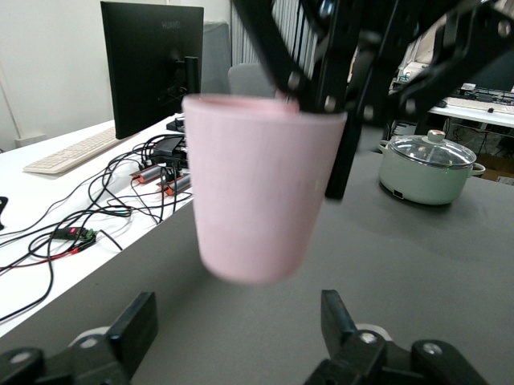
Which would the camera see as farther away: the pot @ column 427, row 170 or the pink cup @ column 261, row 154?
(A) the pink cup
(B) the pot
B

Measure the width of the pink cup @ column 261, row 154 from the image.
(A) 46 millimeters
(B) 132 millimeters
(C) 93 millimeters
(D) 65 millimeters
D

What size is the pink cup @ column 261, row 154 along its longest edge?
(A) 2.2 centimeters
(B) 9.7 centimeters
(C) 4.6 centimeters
B

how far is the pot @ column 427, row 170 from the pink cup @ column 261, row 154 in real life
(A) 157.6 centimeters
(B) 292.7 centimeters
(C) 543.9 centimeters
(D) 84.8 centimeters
D

